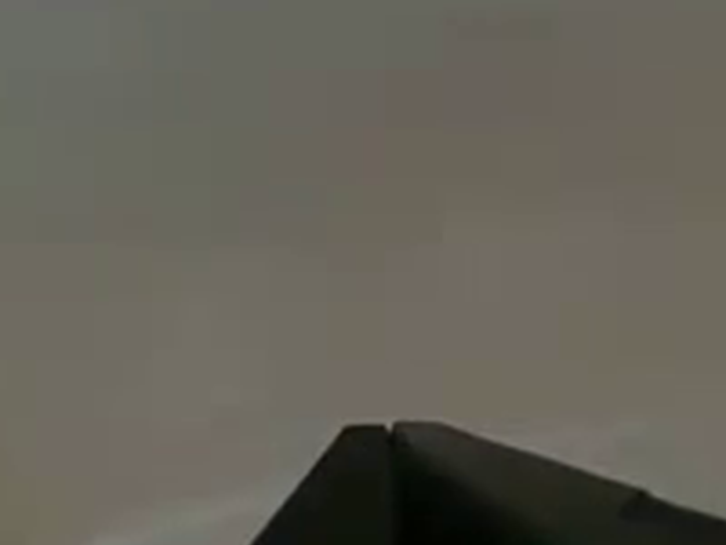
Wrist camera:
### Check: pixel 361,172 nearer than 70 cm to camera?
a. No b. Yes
b

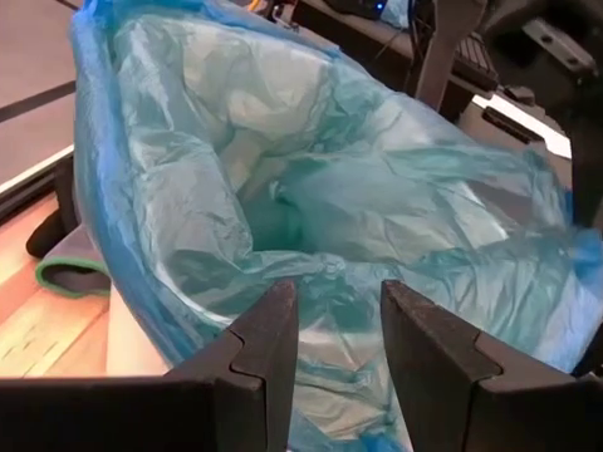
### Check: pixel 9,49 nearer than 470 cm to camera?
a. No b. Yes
b

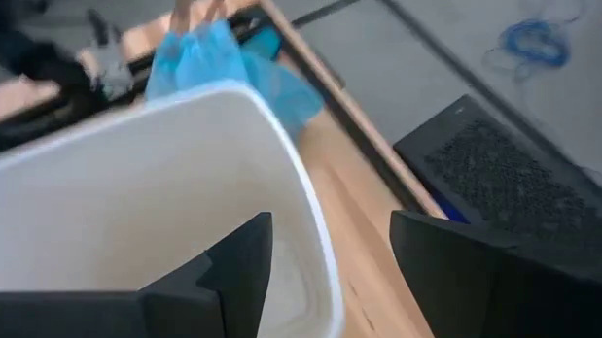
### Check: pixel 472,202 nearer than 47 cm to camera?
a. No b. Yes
a

